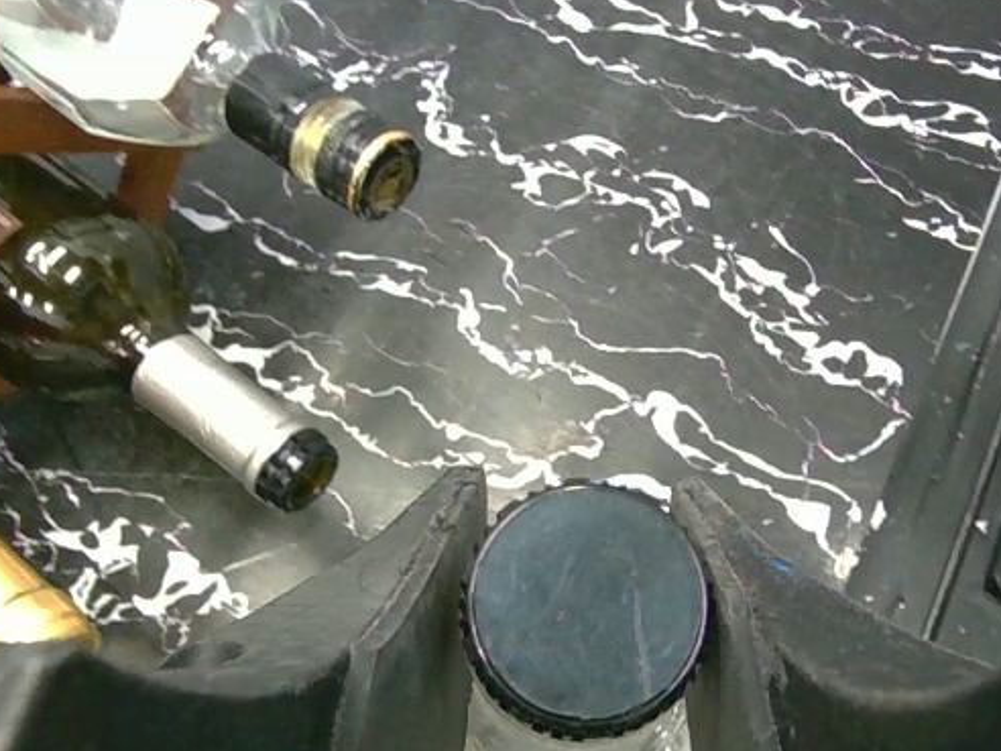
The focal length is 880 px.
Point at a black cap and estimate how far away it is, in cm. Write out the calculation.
Location: (584, 589)
Opposite edges: (585, 485), (585, 737)
Span in the image = 737 - 485 = 252 px
True span ~ 2.8 cm
Distance = focal length * true span / span in the image = 880 * 2.8 / 252 = 9.8 cm
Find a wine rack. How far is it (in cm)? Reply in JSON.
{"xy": [21, 121], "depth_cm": 28.0}
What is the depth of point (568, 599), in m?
0.100
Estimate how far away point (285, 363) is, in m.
0.394
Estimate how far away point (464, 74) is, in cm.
46.9
